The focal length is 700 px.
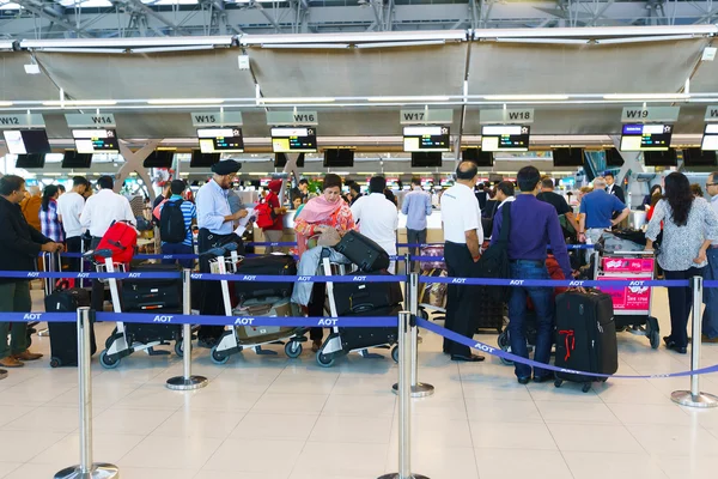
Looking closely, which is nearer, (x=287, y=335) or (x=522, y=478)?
(x=522, y=478)

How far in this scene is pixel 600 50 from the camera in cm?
1120

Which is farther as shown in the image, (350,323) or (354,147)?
(354,147)

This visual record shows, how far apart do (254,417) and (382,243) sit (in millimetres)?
3286

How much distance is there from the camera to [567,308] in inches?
219

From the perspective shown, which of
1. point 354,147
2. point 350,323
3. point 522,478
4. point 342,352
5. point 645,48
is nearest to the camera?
point 522,478

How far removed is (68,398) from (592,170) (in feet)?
66.1

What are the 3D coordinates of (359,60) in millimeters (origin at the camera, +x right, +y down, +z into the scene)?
(10, -2936, 11555)

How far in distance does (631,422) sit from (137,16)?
1958 cm

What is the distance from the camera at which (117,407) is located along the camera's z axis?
5.22 meters

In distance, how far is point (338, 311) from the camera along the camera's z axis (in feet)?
21.1

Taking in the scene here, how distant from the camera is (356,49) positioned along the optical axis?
11367 millimetres

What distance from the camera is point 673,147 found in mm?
15734

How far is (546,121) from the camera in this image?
13.8 metres

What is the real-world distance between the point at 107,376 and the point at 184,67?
713 centimetres

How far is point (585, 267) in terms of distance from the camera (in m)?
8.12

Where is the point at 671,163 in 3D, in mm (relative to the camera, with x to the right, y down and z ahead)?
(6843, -1662, 15398)

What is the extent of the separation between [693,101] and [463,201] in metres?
7.53

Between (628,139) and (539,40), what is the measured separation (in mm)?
3165

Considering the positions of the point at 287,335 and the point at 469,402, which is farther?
the point at 287,335

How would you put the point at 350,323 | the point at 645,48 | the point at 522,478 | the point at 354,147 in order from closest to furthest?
1. the point at 522,478
2. the point at 350,323
3. the point at 645,48
4. the point at 354,147

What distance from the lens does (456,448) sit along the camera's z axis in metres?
4.33

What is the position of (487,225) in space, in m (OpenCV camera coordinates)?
(1.59, -0.17, 8.70)
